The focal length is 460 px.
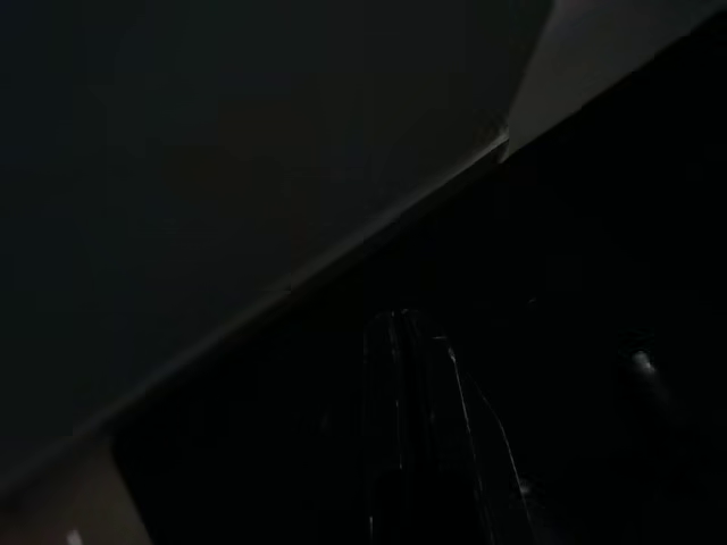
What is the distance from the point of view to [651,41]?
86.5 cm

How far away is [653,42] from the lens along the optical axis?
34.30 inches

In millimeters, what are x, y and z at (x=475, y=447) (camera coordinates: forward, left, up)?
(71, -17, -27)

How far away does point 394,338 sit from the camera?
9.1 cm

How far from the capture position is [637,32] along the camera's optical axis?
801 mm

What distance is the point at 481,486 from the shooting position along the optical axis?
65 millimetres

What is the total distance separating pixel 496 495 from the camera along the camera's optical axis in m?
0.07

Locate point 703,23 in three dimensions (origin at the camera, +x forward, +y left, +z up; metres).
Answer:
(0.912, -0.687, 0.510)

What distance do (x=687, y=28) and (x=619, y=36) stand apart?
285 mm

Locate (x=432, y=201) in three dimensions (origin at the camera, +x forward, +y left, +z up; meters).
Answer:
(0.774, -0.116, 0.125)

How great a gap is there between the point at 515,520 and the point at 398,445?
0.062 ft

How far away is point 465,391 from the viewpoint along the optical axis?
81 millimetres

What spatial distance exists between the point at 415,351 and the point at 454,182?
0.73 metres

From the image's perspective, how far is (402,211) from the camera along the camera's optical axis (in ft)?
2.42

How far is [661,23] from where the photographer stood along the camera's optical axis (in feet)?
2.76
